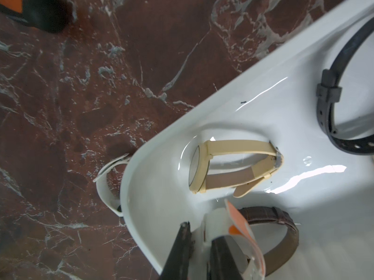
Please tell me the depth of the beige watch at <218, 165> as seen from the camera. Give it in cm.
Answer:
14.2 cm
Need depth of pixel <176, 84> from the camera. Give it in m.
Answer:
0.136 m
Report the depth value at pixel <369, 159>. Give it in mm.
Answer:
108 mm
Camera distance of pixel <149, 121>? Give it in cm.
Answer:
15.3 cm
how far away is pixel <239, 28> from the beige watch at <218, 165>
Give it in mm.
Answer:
104 mm
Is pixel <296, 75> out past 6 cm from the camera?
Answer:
yes
